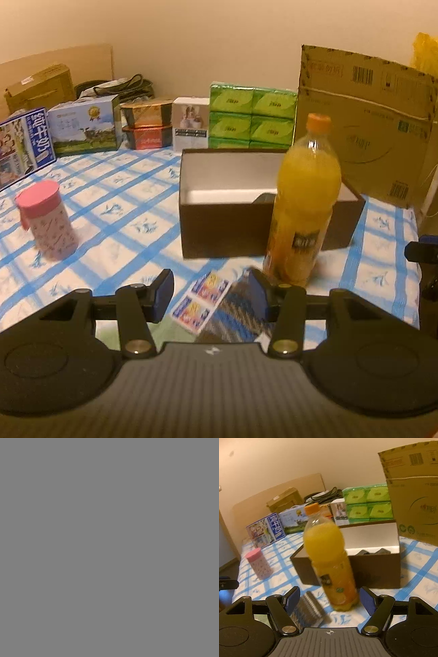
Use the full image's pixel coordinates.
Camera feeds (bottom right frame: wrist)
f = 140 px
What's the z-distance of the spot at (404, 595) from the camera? 31.8 centimeters
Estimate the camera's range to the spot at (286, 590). 49.2 centimeters
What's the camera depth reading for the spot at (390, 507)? 59.5 centimeters
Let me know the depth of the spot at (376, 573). 34.7 centimeters
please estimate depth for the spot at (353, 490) 68.1 centimeters
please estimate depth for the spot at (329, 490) 171.2 centimeters
